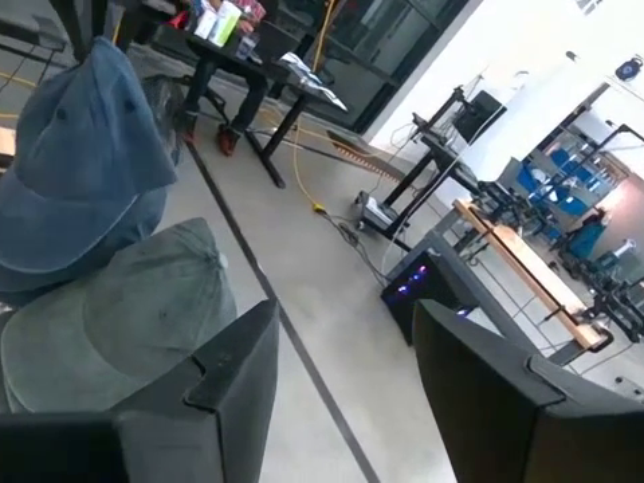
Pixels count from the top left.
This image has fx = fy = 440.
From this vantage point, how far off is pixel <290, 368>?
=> 213 cm.
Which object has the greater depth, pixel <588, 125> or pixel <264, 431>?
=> Pixel <588, 125>.
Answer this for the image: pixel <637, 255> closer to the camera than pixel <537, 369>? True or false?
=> False.
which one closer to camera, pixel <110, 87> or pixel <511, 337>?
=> Pixel <110, 87>.
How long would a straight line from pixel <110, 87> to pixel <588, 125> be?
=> 542 cm.
